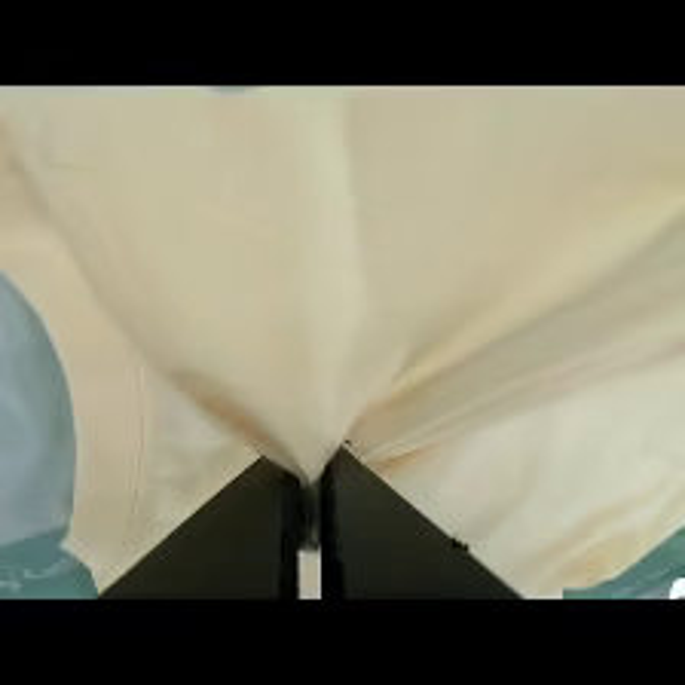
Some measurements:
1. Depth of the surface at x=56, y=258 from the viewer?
234 millimeters.
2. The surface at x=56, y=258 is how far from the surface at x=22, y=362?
36 millimeters.
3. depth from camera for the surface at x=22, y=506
262 millimeters.
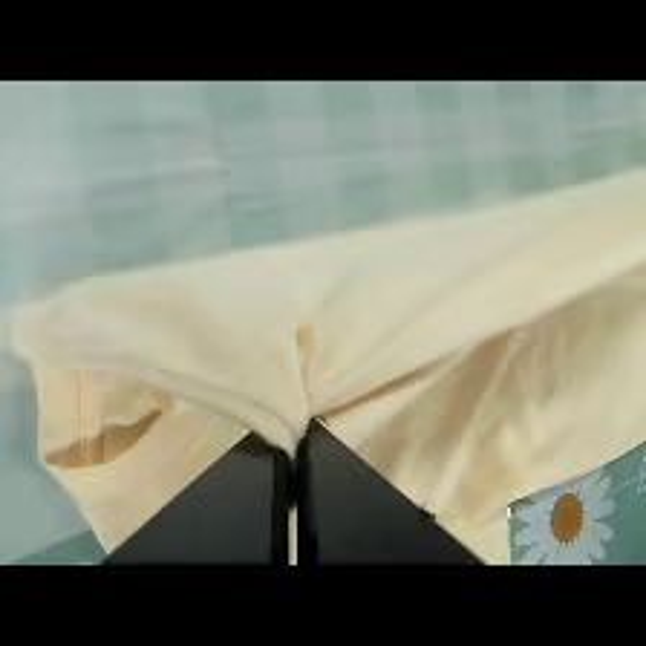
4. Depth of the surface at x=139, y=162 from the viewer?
378 millimeters.
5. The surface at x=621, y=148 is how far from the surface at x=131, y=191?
432 millimeters.
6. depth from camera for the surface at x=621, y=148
591 millimeters.
